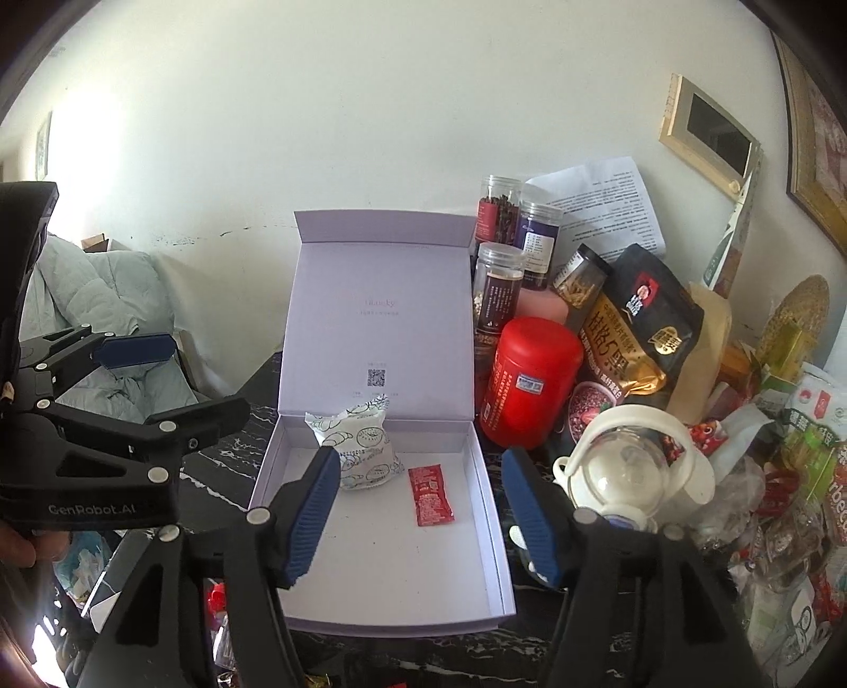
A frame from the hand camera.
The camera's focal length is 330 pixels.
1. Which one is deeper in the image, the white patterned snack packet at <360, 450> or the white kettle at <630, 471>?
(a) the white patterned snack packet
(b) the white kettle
(a) the white patterned snack packet
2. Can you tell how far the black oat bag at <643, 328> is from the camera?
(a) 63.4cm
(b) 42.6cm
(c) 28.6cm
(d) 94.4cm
(c) 28.6cm
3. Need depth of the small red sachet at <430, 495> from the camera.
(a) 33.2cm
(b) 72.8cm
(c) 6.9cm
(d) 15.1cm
(a) 33.2cm
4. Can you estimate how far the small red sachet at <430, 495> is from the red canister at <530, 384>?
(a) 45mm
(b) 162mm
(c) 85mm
(b) 162mm
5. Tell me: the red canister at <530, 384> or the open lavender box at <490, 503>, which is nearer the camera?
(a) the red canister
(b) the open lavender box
(b) the open lavender box
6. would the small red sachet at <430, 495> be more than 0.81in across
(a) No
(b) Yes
(b) Yes
